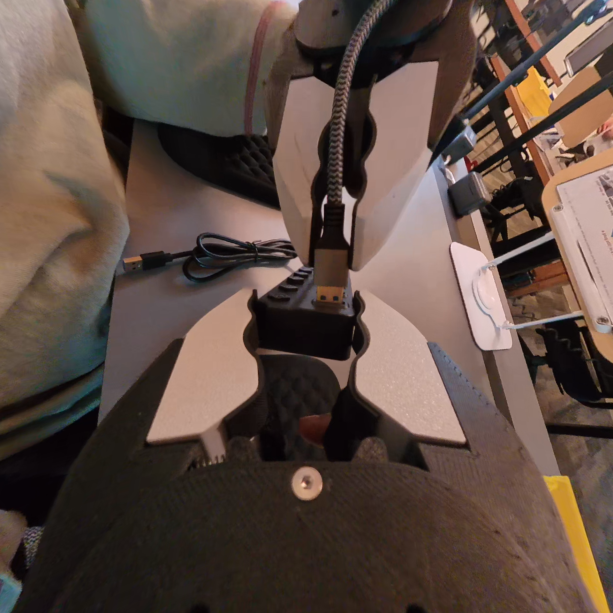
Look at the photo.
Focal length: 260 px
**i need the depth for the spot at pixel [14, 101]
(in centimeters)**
13.8 cm

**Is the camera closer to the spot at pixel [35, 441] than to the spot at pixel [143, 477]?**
nope

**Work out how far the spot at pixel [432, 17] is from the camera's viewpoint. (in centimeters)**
10.7 cm

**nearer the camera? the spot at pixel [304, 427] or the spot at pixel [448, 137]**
the spot at pixel [304, 427]

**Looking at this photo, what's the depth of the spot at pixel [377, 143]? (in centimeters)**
10.8 cm

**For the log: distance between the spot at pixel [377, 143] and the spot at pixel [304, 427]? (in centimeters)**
16.0 cm

